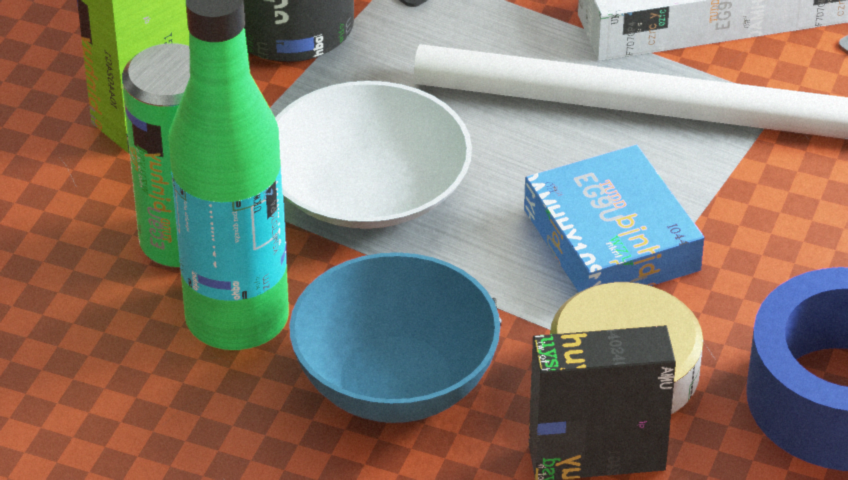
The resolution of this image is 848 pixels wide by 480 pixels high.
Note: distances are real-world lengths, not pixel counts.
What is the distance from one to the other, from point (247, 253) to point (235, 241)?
1.2 cm

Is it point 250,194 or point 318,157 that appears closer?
point 250,194

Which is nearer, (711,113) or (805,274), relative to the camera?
(805,274)

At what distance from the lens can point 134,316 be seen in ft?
4.96

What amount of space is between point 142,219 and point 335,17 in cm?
21.8

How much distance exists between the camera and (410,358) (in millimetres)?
1483

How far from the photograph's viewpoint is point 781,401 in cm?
141.8

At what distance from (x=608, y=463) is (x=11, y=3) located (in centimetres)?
55.4

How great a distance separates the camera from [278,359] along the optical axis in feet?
4.88

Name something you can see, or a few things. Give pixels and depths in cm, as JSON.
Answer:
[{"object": "box", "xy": [613, 221], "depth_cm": 152.9}]

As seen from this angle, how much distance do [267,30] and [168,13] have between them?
0.327 ft

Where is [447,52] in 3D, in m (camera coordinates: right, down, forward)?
(0.015, -0.118, 1.645)

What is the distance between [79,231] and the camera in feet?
5.13

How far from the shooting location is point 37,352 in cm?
149.3

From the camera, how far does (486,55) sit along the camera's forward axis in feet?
5.39

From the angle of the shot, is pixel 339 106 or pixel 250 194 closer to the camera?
pixel 250 194

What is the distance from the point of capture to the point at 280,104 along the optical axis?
164.8 cm

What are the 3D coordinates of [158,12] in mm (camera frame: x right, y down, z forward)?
(-158, -136, 1564)
